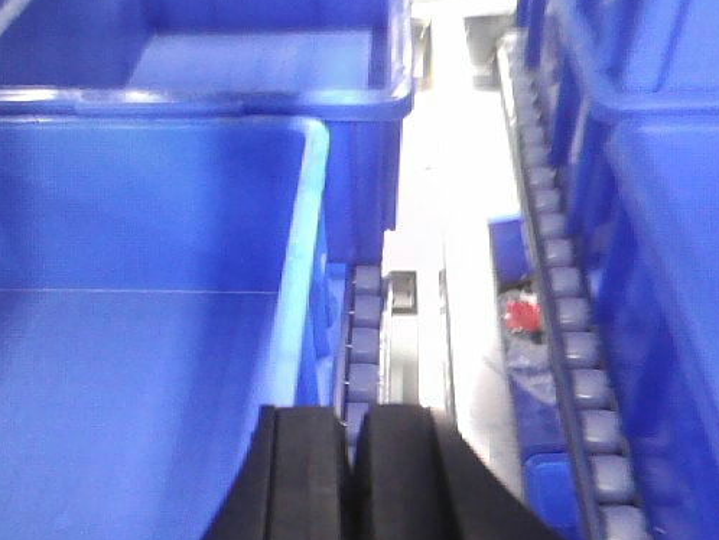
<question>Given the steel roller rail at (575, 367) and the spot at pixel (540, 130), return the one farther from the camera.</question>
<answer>The spot at pixel (540, 130).</answer>
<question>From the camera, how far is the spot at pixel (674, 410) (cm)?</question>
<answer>About 40.4 cm.</answer>
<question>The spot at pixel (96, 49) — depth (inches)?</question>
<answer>About 29.4 in.</answer>
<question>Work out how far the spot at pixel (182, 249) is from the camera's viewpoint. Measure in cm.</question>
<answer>About 55.2 cm.</answer>
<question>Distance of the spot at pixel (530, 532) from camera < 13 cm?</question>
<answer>Yes.</answer>
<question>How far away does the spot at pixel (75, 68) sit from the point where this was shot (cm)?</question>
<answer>About 70.3 cm.</answer>
